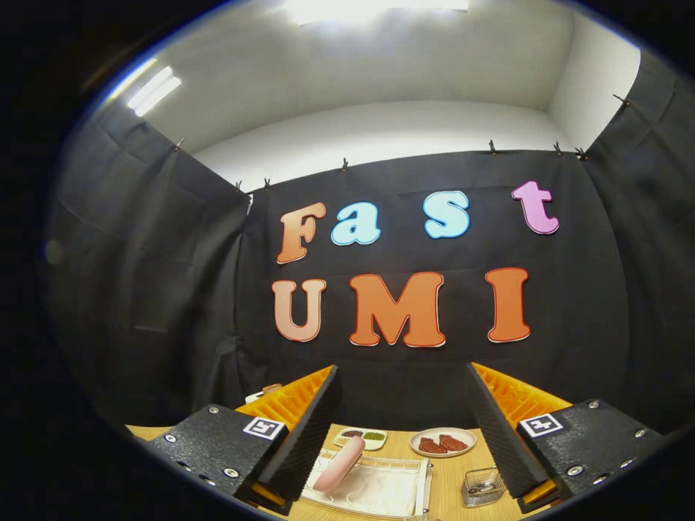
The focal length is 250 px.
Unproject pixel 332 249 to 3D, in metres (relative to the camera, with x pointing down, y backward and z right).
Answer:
(-0.050, -0.985, -0.062)

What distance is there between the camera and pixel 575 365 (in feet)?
1.51

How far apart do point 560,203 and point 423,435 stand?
3.553ft

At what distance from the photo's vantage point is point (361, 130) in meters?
1.78

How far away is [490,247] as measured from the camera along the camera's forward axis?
2.392 ft

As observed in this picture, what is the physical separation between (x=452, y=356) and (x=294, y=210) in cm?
100.3

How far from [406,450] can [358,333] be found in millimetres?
475

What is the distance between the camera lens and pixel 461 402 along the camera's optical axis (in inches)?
23.34

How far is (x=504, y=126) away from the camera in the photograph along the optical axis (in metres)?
1.47

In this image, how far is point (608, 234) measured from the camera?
528 mm

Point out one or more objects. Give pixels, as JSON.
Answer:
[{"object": "pink plate", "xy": [339, 464]}, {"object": "wooden table", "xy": [449, 481]}, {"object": "white dish rack", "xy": [373, 489]}, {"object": "small clear basket", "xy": [481, 487]}]

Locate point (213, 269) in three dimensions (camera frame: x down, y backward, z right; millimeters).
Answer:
(44, -1035, -639)

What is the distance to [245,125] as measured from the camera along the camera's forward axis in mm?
2174

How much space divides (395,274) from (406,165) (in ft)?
1.96

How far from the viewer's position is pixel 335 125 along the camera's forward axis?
188.9 cm

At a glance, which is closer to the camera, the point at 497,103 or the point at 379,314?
the point at 379,314

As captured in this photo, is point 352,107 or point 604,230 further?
point 352,107
